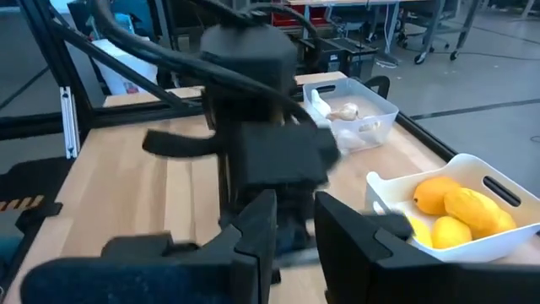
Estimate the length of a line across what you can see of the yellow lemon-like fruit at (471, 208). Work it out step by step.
Physical size ~ 4.2 cm
Edge pixels: (463, 221), (481, 194)
Apparent size = sqrt((481 - 463)**2 + (221 - 194)**2) = 32 px
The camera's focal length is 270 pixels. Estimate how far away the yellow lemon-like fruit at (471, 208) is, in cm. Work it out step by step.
Depth = focal length * physical size / apparent size = 270 * 4.2 / 32 = 35.4 cm
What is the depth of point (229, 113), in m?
0.188
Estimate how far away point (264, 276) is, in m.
0.070
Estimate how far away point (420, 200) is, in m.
0.413
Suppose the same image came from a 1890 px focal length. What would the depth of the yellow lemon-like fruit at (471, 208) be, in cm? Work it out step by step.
Depth = focal length * physical size / apparent size = 1890 * 4.2 / 32 = 248.1 cm
